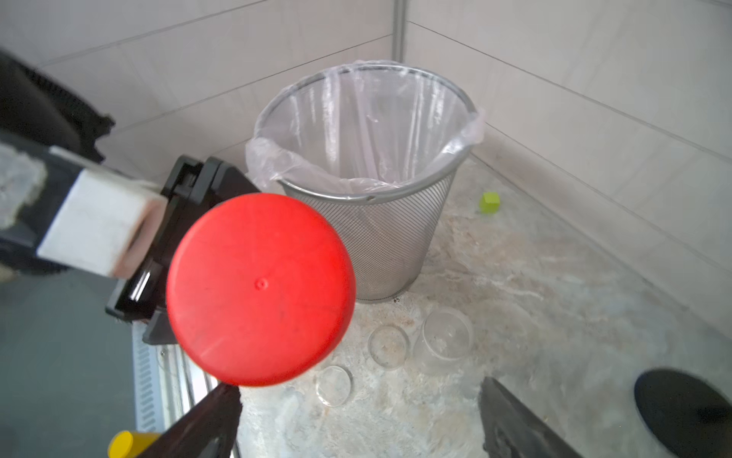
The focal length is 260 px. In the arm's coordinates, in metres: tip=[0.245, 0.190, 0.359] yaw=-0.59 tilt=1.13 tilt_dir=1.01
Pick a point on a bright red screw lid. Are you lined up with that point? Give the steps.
Bright red screw lid: at (260, 289)
Going straight down, the gripper lands at: (369, 440)
Gap right in the picture ≈ -0.029 m
Gap up in the picture ≈ 0.022 m
Picture right, in the arm's axes = (cos(yaw), sin(yaw)) = (cos(-0.59), sin(-0.59)) = (0.831, -0.556)
Picture up, in the arm's axes = (-sin(yaw), cos(yaw)) = (0.556, 0.831)
Move = gap right × picture right + gap up × picture up = -0.029 × (0.831, -0.556) + 0.022 × (0.556, 0.831) = (-0.012, 0.034) m
New position = tip + move = (0.245, 0.190) + (-0.012, 0.034) = (0.233, 0.224) m
Distance to move = √((-0.012)² + 0.034²) = 0.036 m
Lined up (within 0.02 m)? 0.036 ≥ 0.02, so no
